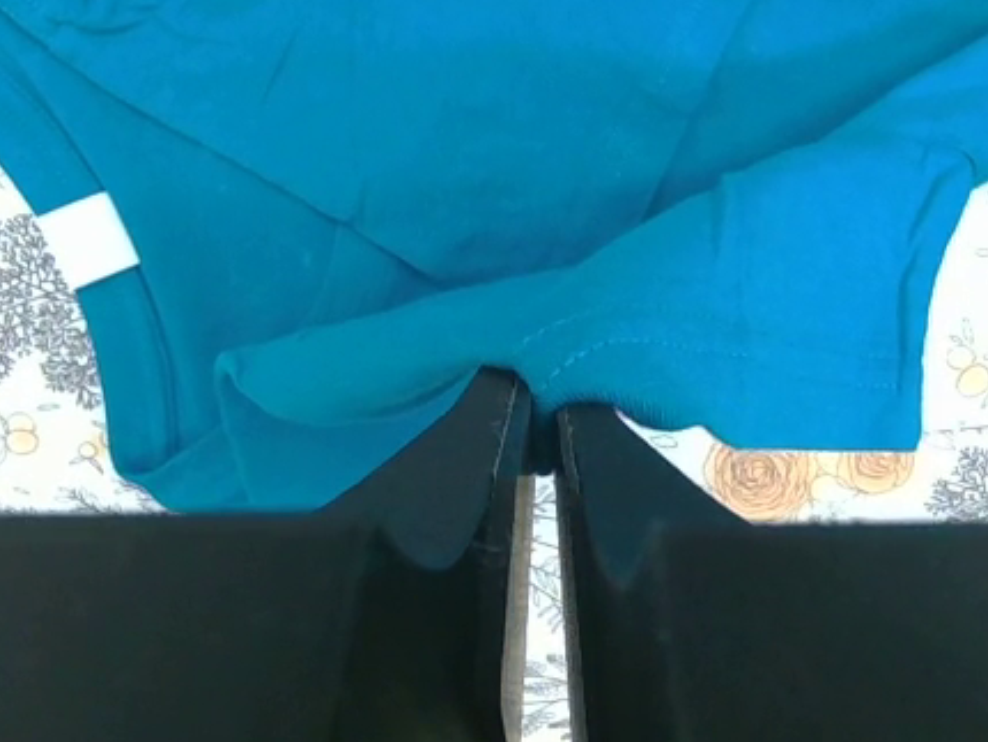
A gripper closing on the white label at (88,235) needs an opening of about 1 inch.
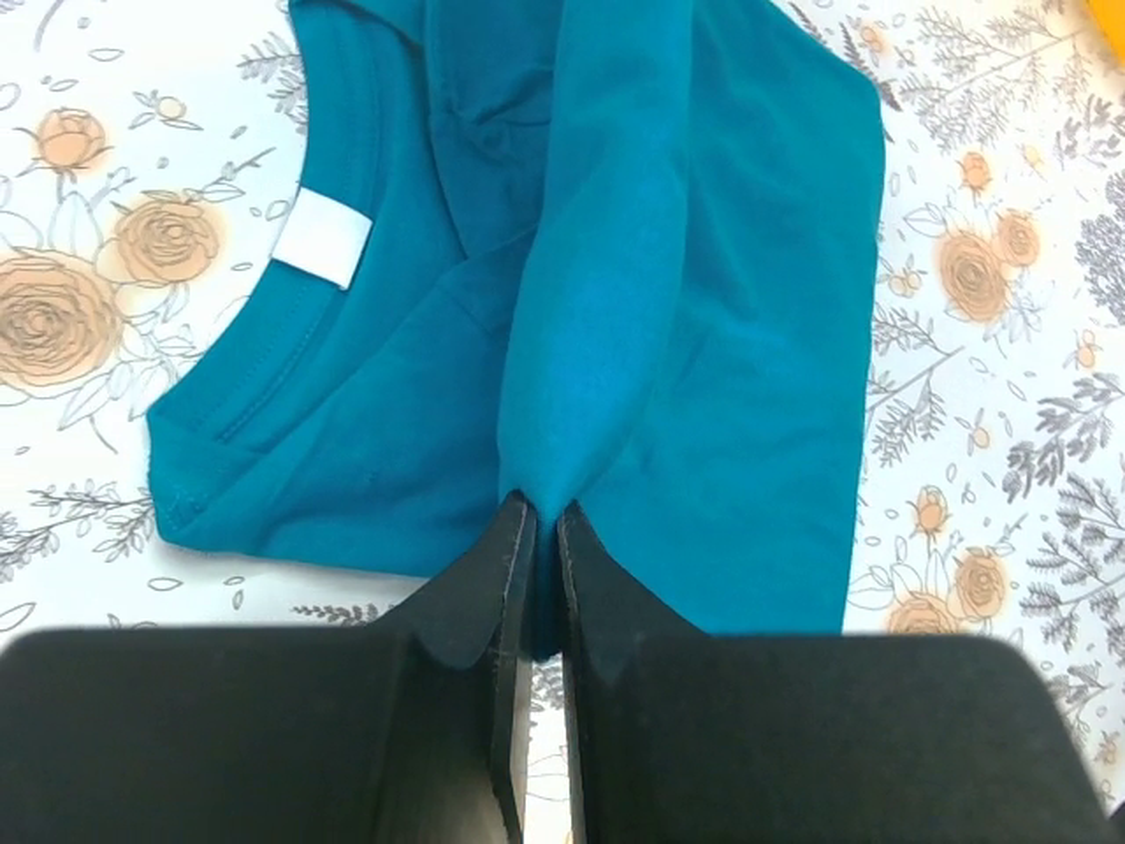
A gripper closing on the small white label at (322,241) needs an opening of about 1 inch.
